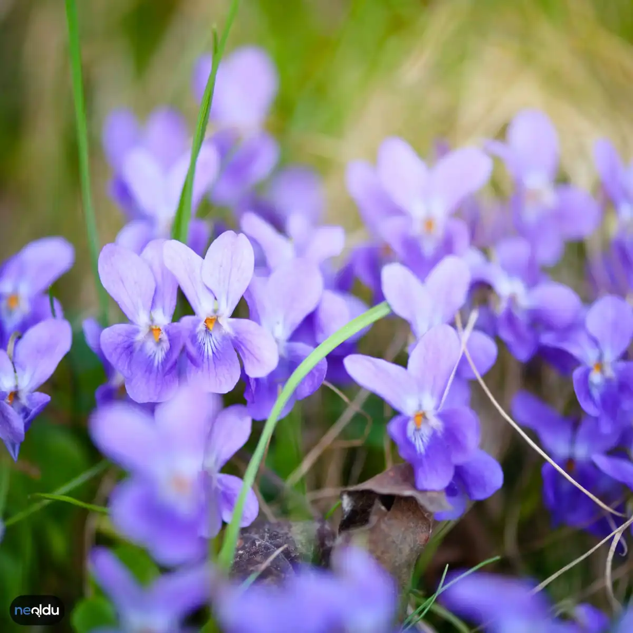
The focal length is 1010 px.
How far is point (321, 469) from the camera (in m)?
0.189
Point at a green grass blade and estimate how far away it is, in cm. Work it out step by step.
Position in the image: (275, 417)
Opposite edges: (218, 561), (383, 301)
Span in pixels = √((383 - 218)² + (561 - 301)²) = 308 px
True span ≈ 4.3 cm
Distance from the camera = focal length × true span / span in pixels = 1010 × 4.3 / 308 = 14.1 cm
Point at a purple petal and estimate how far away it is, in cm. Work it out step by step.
Position in the image: (228, 269)
Opposite edges: (223, 315), (232, 231)
Span in pixels = √((232 - 223)² + (315 - 231)²) = 84 px
True span ≈ 1.2 cm
Distance from the camera = focal length × true span / span in pixels = 1010 × 1.2 / 84 = 14.4 cm
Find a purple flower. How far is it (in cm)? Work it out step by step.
Position in the image: (174, 471)
Opposite edges: (170, 400), (180, 563)
Span in pixels = √((180 - 170)² + (563 - 400)²) = 163 px
True span ≈ 2.0 cm
Distance from the camera = focal length × true span / span in pixels = 1010 × 2.0 / 163 = 12.4 cm
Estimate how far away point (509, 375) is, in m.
0.191
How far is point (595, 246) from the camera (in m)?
0.205
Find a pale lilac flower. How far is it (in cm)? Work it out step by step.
Position in the image: (146, 320)
Opposite edges: (132, 251), (153, 401)
Span in pixels = √((153 - 132)² + (401 - 251)²) = 151 px
True span ≈ 2.2 cm
Distance from the camera = focal length × true span / span in pixels = 1010 × 2.2 / 151 = 14.7 cm
